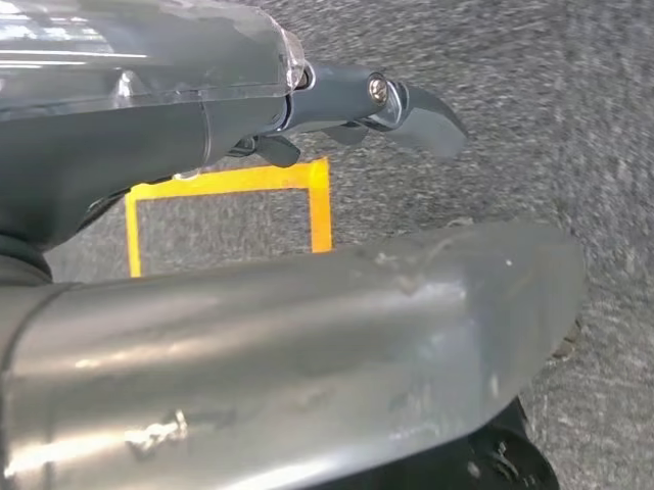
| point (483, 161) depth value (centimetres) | 34 |
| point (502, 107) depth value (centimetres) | 32 |
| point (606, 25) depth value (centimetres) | 27 |
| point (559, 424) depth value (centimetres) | 33 |
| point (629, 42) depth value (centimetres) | 27 |
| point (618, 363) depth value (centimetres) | 30 |
